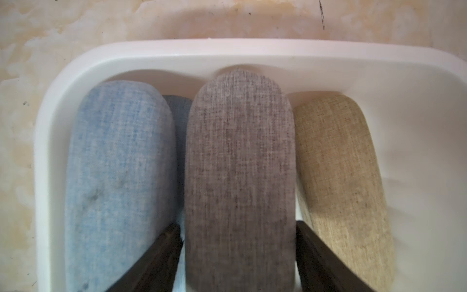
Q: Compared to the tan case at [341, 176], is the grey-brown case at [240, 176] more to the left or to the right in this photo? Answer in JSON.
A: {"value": "left"}
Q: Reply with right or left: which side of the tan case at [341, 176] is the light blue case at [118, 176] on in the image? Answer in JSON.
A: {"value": "left"}
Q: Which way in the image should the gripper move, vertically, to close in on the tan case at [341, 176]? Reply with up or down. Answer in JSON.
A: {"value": "up"}
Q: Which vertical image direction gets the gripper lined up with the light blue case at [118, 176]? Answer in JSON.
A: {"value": "up"}
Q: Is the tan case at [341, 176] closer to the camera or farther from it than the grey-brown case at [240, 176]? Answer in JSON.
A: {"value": "farther"}
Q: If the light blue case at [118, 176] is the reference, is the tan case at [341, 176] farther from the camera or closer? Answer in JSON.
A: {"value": "farther"}
